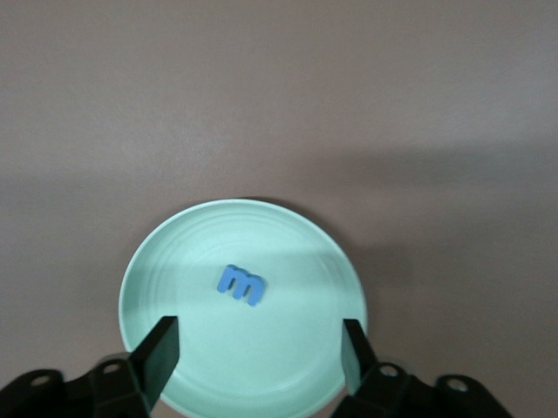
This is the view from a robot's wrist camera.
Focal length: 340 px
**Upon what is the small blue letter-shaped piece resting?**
On the mint-green plate

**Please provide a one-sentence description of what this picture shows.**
A blue piece shaped like the letter "m" lies on a pale mint-green plate on a plain greyish-brown surface, with the two black fingers of a gripper visible at the bottom.

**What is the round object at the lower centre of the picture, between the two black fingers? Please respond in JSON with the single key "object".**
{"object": "plate"}

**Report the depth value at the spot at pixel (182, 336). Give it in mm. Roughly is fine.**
Looking through the camera, the spot at pixel (182, 336) is about 300mm away.

